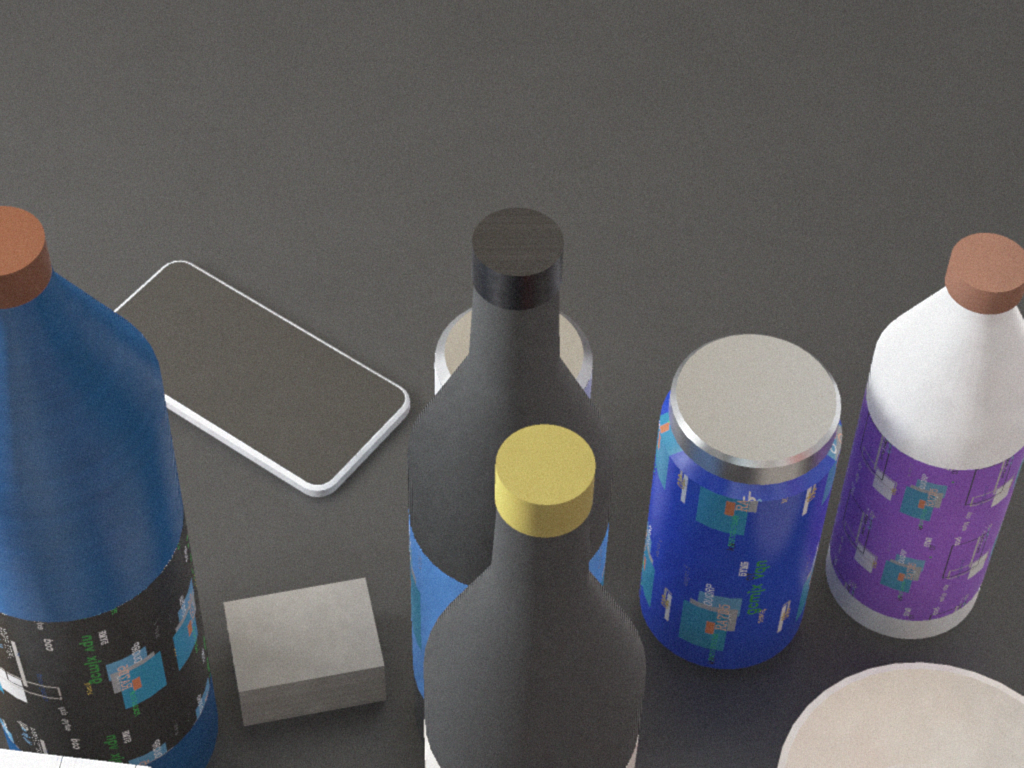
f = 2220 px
How far does the camera sit from the block near (305, 651)?
37.1 inches
Is the point at (923, 310) nearer to the camera than the phone near (262, 380), or the other way round?
the point at (923, 310)
Give me the depth of the bottle near (935, 450).
34.6 inches
Give the depth of the point at (201, 209) relative to the camera.
44.7 inches
Say how far the bottle near (935, 450) is from the block near (305, 651).
10.9 inches
